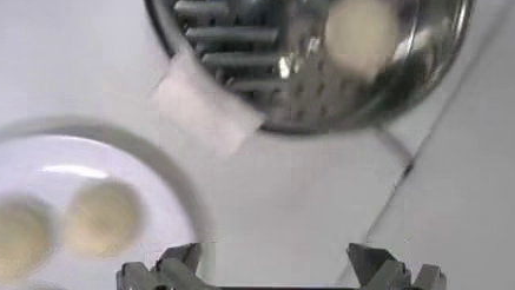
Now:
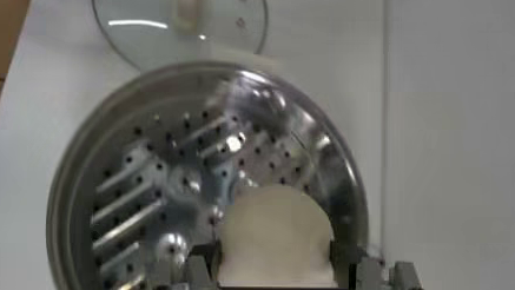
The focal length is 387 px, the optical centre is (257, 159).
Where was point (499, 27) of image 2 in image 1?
out of view
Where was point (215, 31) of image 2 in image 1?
out of view
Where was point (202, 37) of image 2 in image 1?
out of view
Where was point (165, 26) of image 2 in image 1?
out of view
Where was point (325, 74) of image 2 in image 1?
out of view
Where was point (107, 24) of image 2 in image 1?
out of view
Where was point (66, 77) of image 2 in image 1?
out of view
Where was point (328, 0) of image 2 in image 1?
out of view
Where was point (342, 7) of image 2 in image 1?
out of view
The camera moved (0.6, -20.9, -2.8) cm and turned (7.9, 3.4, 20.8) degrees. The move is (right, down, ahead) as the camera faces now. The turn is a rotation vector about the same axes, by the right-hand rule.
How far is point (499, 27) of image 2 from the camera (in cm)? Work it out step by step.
In image 1: out of view, so can't triangulate
Depth ≈ 49.8 cm
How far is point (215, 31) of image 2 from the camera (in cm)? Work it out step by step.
In image 1: out of view, so can't triangulate
Depth ≈ 63.1 cm
